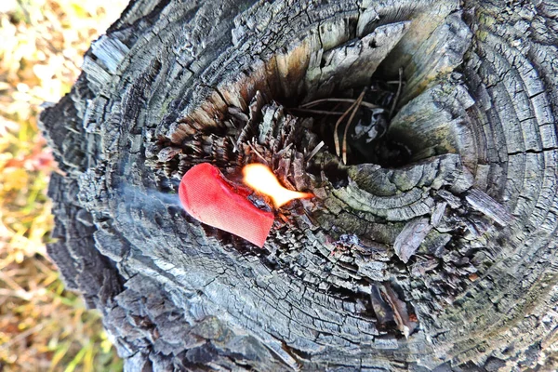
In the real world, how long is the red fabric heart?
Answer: 1.9 inches
